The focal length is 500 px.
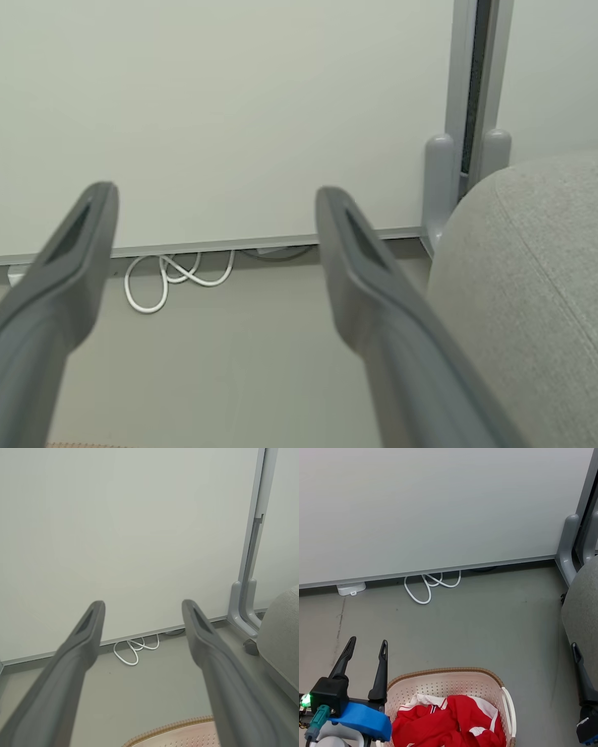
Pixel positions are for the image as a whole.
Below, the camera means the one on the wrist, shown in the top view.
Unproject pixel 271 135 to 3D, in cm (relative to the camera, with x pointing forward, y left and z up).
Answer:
(74.2, 4.3, 13.3)

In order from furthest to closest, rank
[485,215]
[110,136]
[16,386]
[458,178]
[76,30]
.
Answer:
1. [458,178]
2. [110,136]
3. [76,30]
4. [485,215]
5. [16,386]

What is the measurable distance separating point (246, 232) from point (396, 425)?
776 millimetres

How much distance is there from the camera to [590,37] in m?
0.696

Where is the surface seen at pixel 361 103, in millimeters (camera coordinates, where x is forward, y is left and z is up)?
(725, -88, 174)

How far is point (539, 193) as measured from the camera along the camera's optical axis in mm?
428

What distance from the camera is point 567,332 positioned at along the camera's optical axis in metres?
0.327

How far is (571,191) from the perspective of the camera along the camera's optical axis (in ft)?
1.368

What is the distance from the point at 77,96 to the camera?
0.680m

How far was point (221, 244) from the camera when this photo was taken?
2.786ft

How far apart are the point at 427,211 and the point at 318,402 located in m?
0.347

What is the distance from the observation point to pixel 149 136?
727 mm

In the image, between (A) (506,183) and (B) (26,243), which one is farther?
(B) (26,243)

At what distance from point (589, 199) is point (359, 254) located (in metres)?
0.375

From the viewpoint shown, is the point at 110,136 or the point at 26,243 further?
the point at 26,243

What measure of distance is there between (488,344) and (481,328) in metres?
0.017

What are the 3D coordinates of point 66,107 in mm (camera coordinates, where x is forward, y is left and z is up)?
(689, 347, 174)

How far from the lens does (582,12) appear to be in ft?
2.217

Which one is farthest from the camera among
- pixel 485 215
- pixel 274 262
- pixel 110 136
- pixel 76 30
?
pixel 274 262

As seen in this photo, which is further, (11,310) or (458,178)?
(458,178)

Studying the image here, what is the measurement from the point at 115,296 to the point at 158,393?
23.2cm

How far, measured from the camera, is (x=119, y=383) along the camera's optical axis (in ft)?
2.319

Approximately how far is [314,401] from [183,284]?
1.061 feet
